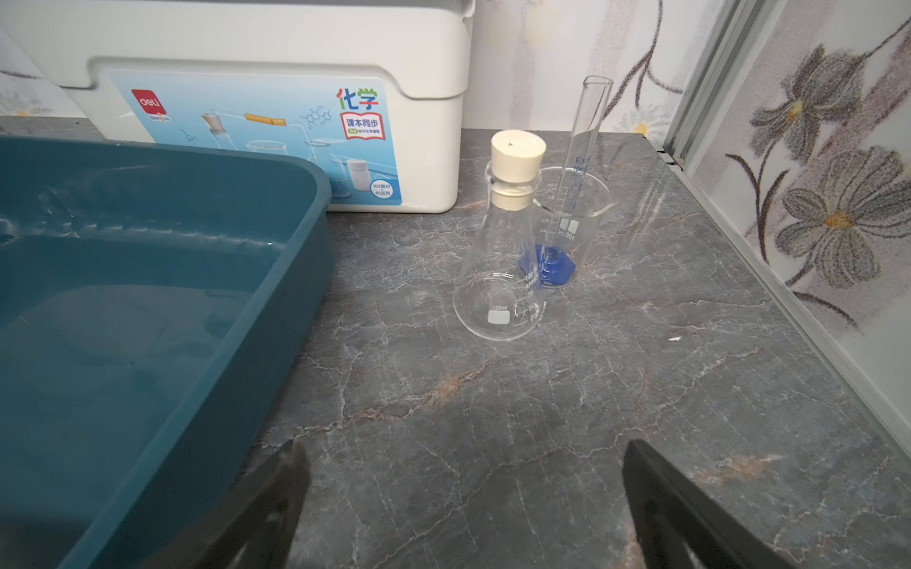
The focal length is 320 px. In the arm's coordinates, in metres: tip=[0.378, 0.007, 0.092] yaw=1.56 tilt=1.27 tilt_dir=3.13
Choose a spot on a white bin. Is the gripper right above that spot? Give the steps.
White bin: pixel (318, 81)
Spot straight below the gripper: (464, 523)
Gap right in the picture ≈ -0.093 m
Gap up in the picture ≈ 0.190 m
Picture right, in the arm's axes = (cos(yaw), sin(yaw)) = (cos(1.56), sin(1.56)) = (0.011, 1.000)
Picture up, in the arm's axes = (-sin(yaw), cos(yaw)) = (-1.000, 0.011)
Move = gap right × picture right + gap up × picture up = -0.093 × (0.011, 1.000) + 0.190 × (-1.000, 0.011) = (-0.191, -0.091) m
Target = tip + move = (0.378, 0.007) + (-0.191, -0.091) = (0.187, -0.084) m
Length of the move = √((-0.191)² + (-0.091)²) = 0.212 m
Lined up (within 0.02 m)? 0.212 ≥ 0.02, so no
